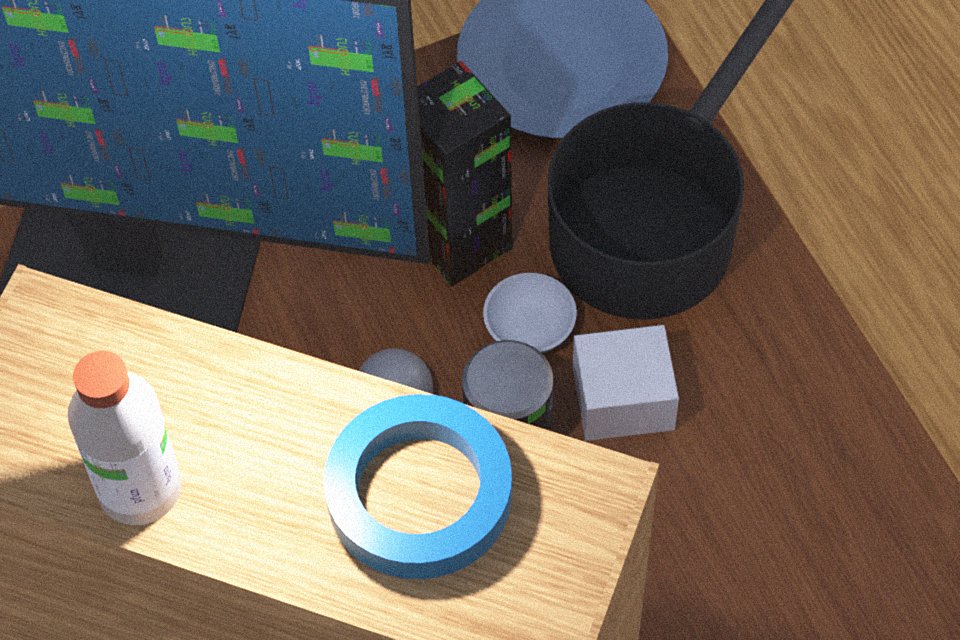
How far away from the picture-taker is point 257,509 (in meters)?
1.310

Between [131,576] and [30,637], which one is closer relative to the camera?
[131,576]

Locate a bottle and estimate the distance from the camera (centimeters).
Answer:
[123, 440], 121.8 centimeters

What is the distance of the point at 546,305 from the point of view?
1893 millimetres

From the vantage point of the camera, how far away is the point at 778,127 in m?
2.869

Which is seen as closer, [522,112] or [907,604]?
[907,604]

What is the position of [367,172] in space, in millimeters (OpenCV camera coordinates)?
(-89, -116, 1688)

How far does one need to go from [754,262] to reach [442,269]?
28.0 cm

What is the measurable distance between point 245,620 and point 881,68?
1.808m

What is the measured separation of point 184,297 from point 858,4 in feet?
4.573

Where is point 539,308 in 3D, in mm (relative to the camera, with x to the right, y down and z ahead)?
(53, -10, 1895)

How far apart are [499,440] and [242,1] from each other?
1.364 feet

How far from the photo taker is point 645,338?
1.815 m

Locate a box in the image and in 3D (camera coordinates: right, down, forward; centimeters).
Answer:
(625,382), at (12.2, 5.2, 179.4)

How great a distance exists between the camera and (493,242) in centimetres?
189.9

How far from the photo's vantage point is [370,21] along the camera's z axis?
1.521 metres

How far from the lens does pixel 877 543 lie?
5.833 feet

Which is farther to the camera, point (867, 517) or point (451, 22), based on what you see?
point (451, 22)

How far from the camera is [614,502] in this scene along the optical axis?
130.7 cm
